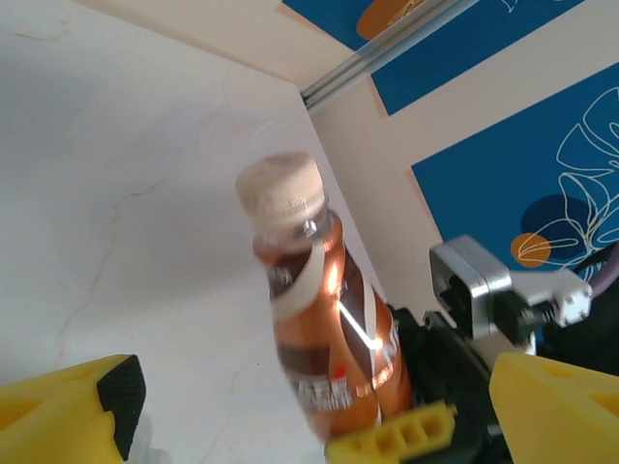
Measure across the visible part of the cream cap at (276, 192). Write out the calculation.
Actual size ≈ 3.1 cm
Endpoints: (242, 206), (320, 176)
Size in the image = √((320 - 242)² + (206 - 176)²) = 84 px
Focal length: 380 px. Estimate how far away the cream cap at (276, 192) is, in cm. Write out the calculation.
Distance from the camera = focal length × actual size / size in the image = 380 × 3.1 / 84 = 14.0 cm
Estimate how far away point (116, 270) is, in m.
0.33
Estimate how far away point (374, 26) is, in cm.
68.8
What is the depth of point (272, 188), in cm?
13.4
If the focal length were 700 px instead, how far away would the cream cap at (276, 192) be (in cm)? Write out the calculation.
Distance from the camera = focal length × actual size / size in the image = 700 × 3.1 / 84 = 25.8 cm
